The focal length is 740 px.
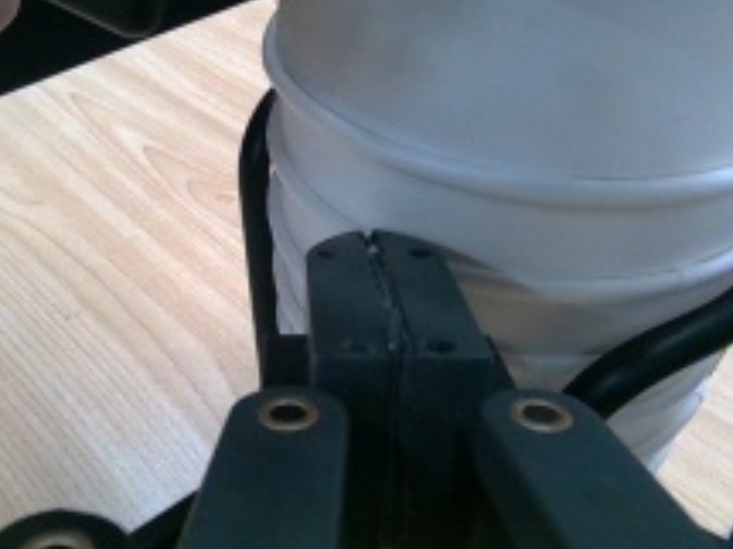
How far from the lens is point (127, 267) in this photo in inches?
11.57

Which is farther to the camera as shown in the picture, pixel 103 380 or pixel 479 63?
pixel 103 380

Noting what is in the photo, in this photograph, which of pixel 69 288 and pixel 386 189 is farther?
pixel 69 288

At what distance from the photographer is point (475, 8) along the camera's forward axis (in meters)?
0.086

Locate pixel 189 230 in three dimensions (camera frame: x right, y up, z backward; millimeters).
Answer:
(-76, 19, -313)

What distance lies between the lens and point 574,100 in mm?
89

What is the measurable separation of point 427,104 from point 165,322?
0.211 m

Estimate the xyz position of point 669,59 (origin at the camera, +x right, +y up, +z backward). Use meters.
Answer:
(0.034, 0.024, -0.086)

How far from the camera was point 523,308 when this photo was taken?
91 millimetres

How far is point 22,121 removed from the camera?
37.4 centimetres

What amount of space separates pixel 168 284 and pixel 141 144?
0.340 ft

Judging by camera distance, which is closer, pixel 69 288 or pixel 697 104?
pixel 697 104

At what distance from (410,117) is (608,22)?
0.024 m

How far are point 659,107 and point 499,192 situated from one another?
23 millimetres

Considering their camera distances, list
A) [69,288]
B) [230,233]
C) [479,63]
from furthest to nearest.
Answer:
[230,233] > [69,288] > [479,63]

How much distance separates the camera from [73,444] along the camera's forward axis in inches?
9.17

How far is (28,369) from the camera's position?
10.01 inches

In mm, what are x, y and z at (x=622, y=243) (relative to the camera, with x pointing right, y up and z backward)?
(30, 4, -89)

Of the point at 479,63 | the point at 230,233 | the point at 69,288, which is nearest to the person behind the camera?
the point at 479,63

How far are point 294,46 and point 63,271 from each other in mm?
234

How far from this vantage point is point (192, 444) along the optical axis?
0.235 metres

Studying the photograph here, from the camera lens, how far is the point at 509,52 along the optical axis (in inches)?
3.43

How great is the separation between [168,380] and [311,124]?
18.3cm
